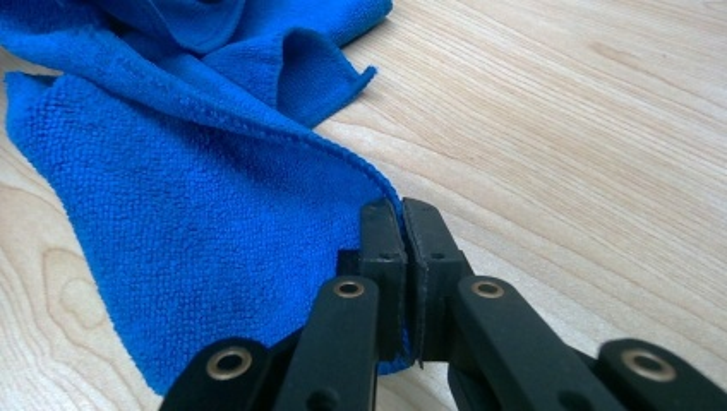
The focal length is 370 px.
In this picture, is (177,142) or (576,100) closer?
(177,142)

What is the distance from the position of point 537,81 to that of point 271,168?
0.406ft

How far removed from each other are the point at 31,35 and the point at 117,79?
0.220 feet

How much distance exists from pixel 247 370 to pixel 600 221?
0.130 metres

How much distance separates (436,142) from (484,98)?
0.108 ft

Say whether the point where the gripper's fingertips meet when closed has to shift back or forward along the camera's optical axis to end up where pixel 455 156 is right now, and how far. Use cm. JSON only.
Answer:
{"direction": "forward", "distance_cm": 3.9}

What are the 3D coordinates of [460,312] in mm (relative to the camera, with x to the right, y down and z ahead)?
(18, 19, 67)

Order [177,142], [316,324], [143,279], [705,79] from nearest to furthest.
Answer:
1. [316,324]
2. [143,279]
3. [177,142]
4. [705,79]

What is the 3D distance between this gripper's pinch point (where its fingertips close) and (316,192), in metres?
0.030

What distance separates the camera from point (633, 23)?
178 millimetres

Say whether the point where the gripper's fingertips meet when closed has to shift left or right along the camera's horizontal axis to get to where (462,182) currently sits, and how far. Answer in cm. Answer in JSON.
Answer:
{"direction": "right", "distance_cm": 3.0}

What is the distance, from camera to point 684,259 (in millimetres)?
123

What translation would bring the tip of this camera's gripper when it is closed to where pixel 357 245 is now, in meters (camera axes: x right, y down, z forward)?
(-0.010, 0.006, 0.005)

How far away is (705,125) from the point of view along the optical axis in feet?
0.482

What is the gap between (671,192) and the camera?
135mm

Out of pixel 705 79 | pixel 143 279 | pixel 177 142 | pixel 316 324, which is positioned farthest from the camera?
pixel 705 79

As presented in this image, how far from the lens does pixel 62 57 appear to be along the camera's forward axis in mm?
154

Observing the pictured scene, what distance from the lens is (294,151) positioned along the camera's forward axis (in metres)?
0.128

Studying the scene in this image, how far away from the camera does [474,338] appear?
61 millimetres

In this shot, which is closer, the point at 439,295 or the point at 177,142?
the point at 439,295

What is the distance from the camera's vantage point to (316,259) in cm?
11.8

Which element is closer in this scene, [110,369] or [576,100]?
[110,369]

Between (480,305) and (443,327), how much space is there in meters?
0.014

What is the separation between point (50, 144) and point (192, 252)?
6.4 cm

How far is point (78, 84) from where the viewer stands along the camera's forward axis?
0.142 meters

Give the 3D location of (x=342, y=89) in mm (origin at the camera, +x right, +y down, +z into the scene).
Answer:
(-10, -53, 171)

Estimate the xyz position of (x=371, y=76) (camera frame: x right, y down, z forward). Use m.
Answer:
(0.004, -0.059, 0.172)
